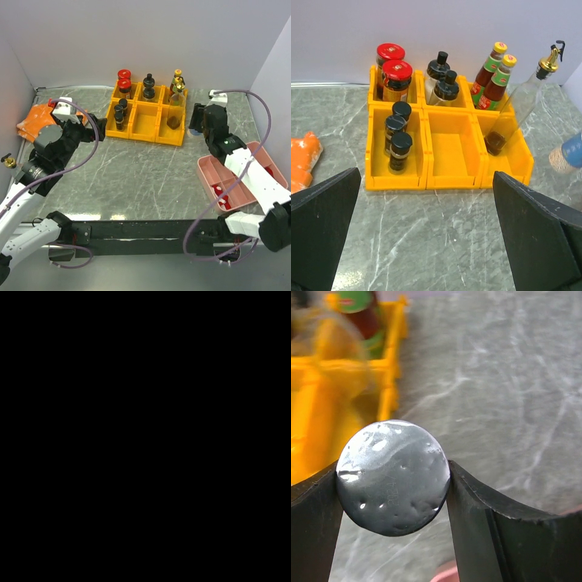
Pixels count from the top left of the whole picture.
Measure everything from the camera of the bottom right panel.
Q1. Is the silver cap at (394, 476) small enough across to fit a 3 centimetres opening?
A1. no

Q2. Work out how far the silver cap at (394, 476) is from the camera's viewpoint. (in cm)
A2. 11.4

